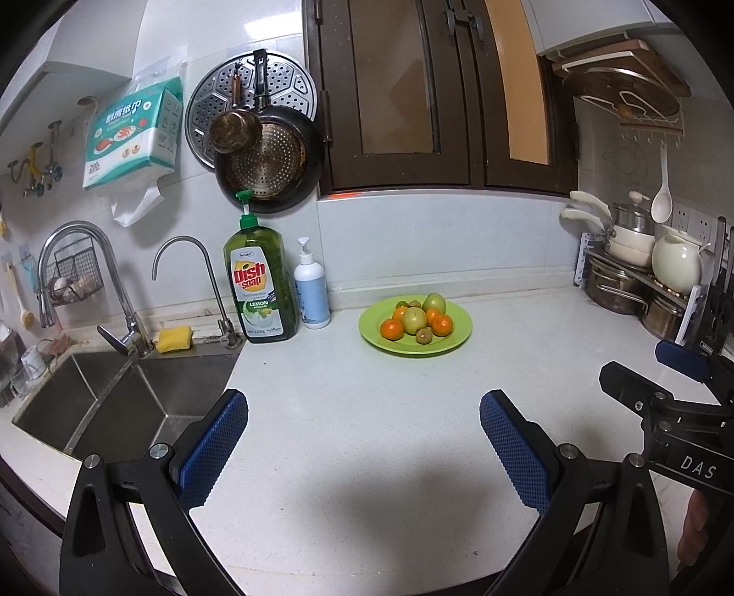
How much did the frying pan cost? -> I can't tell what the frying pan cost from the photo.
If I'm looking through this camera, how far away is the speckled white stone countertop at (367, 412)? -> 37.0 cm
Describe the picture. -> A kitchen counter with a plate of fruit, soap bottles, a sink on the left, hanging pans and a rack of pots on the right, with black and blue gripper jaws in the foreground.
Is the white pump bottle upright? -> Yes, it is standing upright.
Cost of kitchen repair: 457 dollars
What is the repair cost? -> The kitchen repair costs 457 dollars.
